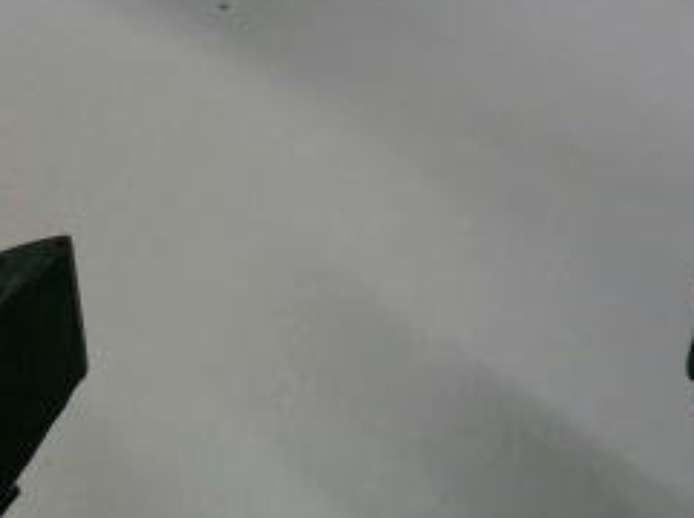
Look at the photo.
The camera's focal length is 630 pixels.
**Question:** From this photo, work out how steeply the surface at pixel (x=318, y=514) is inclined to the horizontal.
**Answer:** 0 deg

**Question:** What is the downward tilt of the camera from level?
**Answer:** 56 deg

